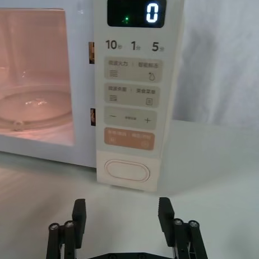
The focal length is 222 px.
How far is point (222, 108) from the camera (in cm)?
56.2
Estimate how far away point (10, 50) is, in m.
0.554
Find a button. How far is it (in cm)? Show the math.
Location: (127, 171)
Opposite edges: (105, 167), (150, 174)
Size in pixels = √((150 − 105)² + (174 − 167)²) = 46 px
True size ≈ 5.7 cm
Distance = focal length × true size / size in pixels = 222 × 5.7 / 46 = 27.5 cm
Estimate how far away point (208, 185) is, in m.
0.319
